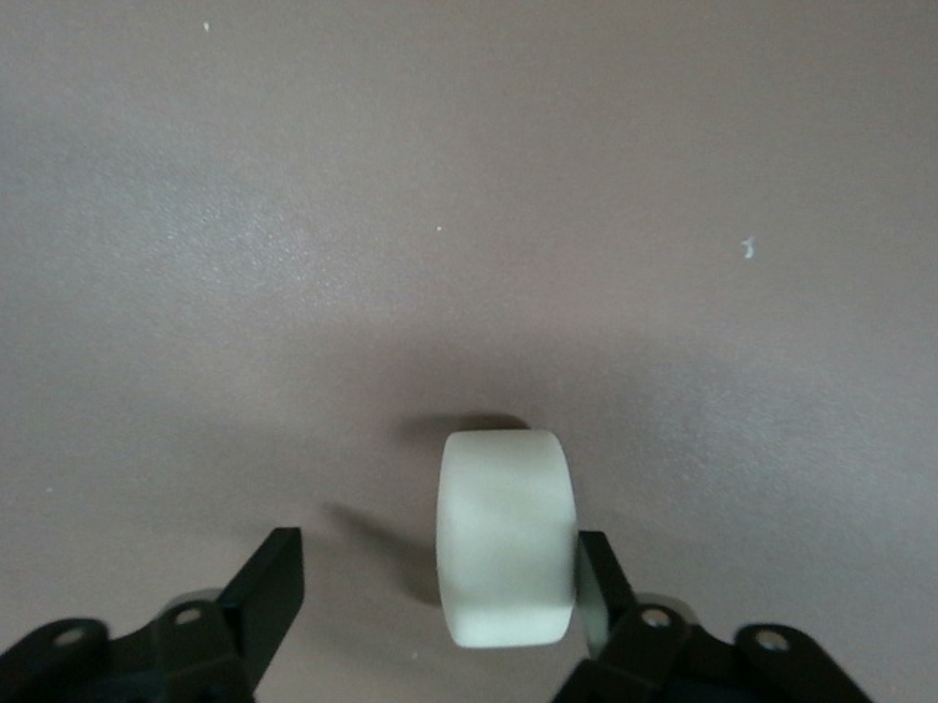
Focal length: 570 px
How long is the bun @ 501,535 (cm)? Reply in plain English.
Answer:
I make the bun @ 501,535 about 5.7 centimeters.
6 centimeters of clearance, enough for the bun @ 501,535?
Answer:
Yes
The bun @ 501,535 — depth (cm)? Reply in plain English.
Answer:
Around 14.1 centimeters.
